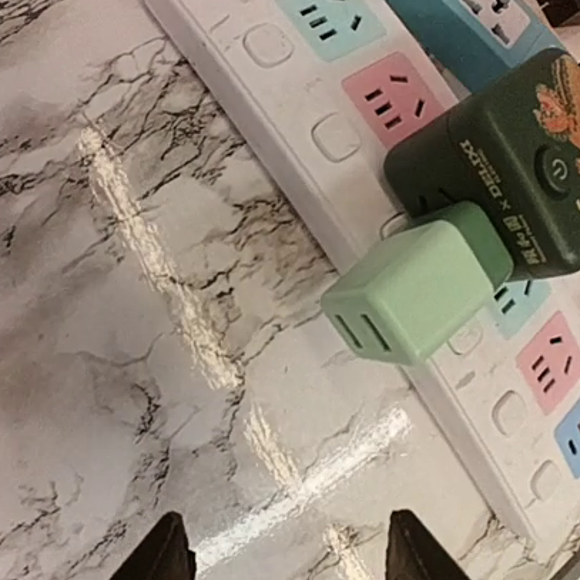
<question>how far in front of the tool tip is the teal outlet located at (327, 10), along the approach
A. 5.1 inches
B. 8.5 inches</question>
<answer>A. 5.1 inches</answer>
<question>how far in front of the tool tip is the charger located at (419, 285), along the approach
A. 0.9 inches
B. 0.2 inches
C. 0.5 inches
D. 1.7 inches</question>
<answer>D. 1.7 inches</answer>
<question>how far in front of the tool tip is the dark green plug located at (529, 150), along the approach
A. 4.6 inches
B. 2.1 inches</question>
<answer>B. 2.1 inches</answer>
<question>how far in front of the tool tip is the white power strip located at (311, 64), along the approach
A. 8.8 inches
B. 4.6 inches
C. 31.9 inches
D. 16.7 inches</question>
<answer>B. 4.6 inches</answer>
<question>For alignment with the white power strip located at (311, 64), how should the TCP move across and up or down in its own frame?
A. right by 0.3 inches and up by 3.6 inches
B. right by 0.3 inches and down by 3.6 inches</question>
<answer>A. right by 0.3 inches and up by 3.6 inches</answer>
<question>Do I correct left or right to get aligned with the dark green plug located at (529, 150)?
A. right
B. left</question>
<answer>A. right</answer>
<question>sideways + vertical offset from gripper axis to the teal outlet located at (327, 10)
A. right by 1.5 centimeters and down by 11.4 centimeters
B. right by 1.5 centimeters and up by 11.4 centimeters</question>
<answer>B. right by 1.5 centimeters and up by 11.4 centimeters</answer>
